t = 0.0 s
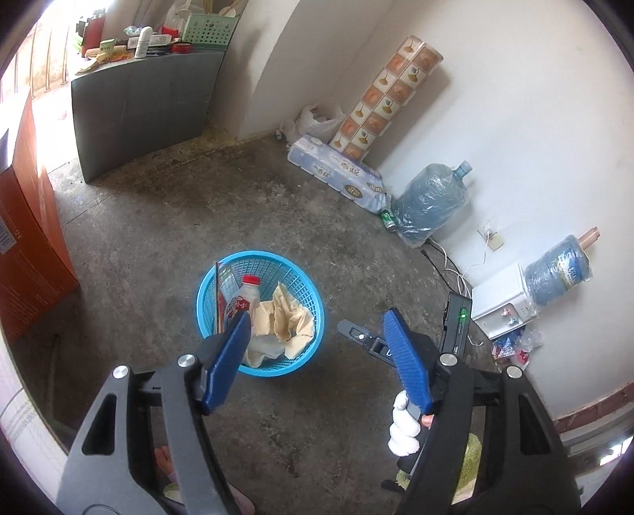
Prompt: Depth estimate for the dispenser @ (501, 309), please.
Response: Approximately 104.2cm

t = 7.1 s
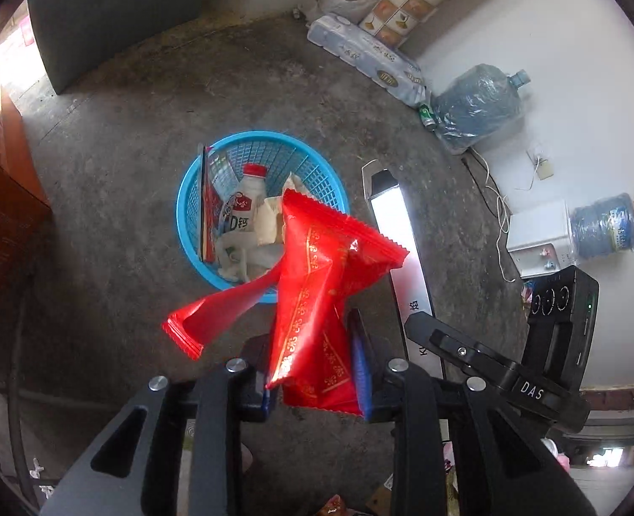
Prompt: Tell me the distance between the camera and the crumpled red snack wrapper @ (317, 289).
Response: Approximately 8.9cm

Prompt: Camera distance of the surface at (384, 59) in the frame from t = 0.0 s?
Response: Approximately 94.1cm

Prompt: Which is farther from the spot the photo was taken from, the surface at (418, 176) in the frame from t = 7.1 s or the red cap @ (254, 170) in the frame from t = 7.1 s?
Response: The surface at (418, 176) in the frame from t = 7.1 s

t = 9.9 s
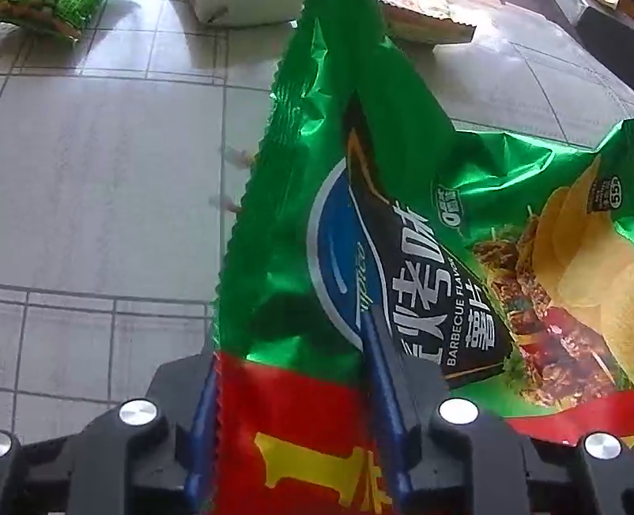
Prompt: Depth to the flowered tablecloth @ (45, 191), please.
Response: Approximately 15.2cm

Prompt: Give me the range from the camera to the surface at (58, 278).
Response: Approximately 14.0cm

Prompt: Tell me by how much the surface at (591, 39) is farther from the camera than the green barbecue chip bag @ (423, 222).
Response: Approximately 47.6cm

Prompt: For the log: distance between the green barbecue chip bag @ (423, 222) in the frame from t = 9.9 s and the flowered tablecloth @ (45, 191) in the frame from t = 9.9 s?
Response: Approximately 13.7cm

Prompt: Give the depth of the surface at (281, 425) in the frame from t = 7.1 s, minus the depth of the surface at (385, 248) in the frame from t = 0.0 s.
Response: -56.3cm

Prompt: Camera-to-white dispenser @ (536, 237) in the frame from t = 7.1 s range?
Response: Approximately 91.8cm

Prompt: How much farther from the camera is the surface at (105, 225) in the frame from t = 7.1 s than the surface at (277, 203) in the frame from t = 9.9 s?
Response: 30.2cm

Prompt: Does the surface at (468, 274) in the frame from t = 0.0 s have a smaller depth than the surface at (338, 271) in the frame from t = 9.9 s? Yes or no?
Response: No

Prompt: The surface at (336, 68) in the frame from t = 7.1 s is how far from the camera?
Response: Approximately 74.2cm

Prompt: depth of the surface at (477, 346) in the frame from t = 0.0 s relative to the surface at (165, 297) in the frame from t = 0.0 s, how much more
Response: Approximately 55.4cm

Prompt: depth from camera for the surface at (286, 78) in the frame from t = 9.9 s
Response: Approximately 11.8cm

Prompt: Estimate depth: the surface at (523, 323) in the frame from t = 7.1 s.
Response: Approximately 108.8cm

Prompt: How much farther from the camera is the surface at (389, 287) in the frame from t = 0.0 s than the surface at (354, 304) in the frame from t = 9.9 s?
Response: 83.7cm

